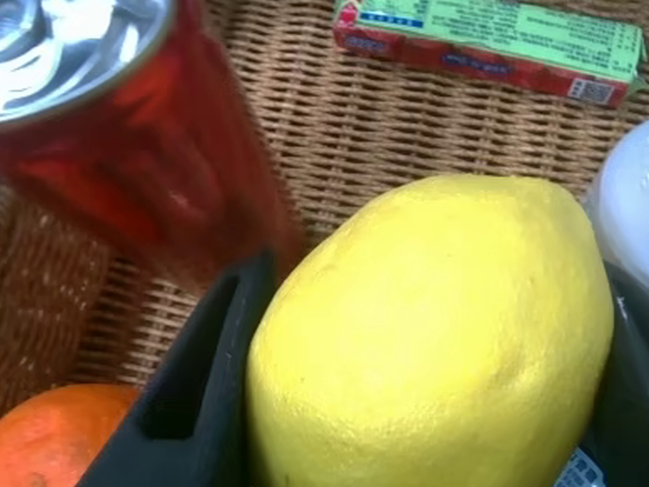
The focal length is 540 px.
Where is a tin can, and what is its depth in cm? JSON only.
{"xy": [67, 84], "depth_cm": 8.3}
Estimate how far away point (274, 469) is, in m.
0.087
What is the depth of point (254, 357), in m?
0.093
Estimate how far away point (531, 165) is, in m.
0.236
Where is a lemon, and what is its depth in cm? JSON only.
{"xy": [431, 347], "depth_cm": 7.9}
